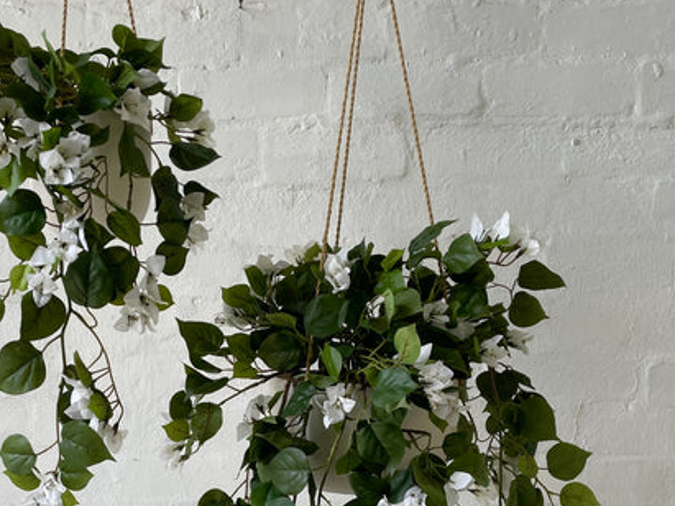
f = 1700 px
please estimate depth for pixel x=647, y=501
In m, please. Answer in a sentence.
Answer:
Relative to the camera, pixel x=647, y=501 sits at a depth of 2.28 meters.
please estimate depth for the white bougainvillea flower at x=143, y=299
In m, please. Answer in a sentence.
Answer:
Relative to the camera, the white bougainvillea flower at x=143, y=299 sits at a depth of 1.76 meters.
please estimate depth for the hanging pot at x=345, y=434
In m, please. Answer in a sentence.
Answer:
Relative to the camera, the hanging pot at x=345, y=434 sits at a depth of 1.80 meters.
